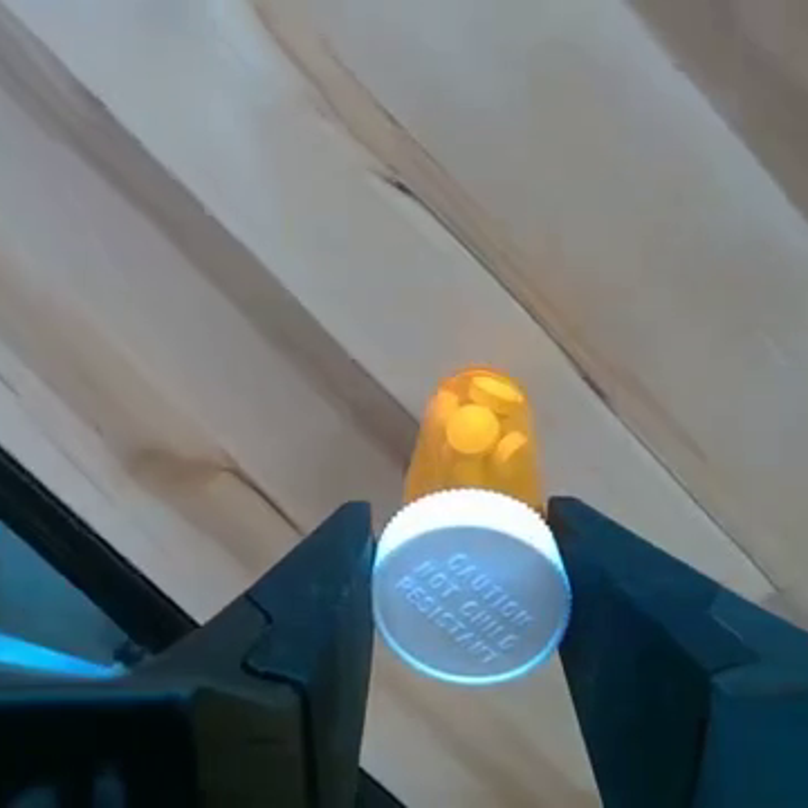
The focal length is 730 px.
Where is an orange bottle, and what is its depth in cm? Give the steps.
Pixel: (476, 521)
Edge pixels: (378, 547), (543, 512)
Size in pixels = √((543 - 378)² + (547 - 512)²) = 169 px
Actual size ≈ 2.1 cm
Depth = focal length · actual size / size in pixels = 730 · 2.1 / 169 = 9.1 cm
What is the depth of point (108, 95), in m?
0.159
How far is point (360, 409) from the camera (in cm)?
17.7
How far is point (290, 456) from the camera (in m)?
0.186
